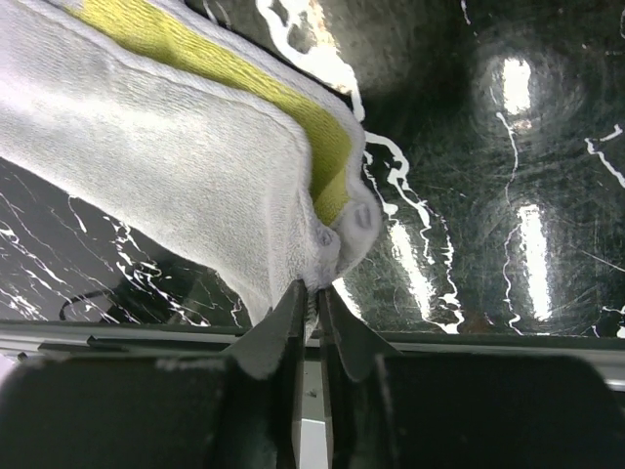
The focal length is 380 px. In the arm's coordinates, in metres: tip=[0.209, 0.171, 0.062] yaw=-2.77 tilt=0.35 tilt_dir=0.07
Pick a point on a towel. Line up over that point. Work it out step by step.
Towel: at (235, 170)
Going straight down, the gripper lands at: (311, 288)
Gap right in the picture: about -0.053 m
Gap up in the picture: about 0.016 m
Picture right, in the arm's axes = (cos(yaw), sin(yaw)) = (cos(-2.77), sin(-2.77)) = (-0.932, -0.363)
Picture up, in the arm's axes = (-sin(yaw), cos(yaw)) = (0.363, -0.932)
Move = gap right * picture right + gap up * picture up = -0.053 * (-0.932, -0.363) + 0.016 * (0.363, -0.932) = (0.055, 0.004) m
Goal = tip + move = (0.209, 0.171) + (0.055, 0.004) = (0.264, 0.175) m
Length of the move = sqrt(0.055^2 + 0.004^2) = 0.055 m
Lined up before moving (within 0.02 m)? 0.055 >= 0.02, so no
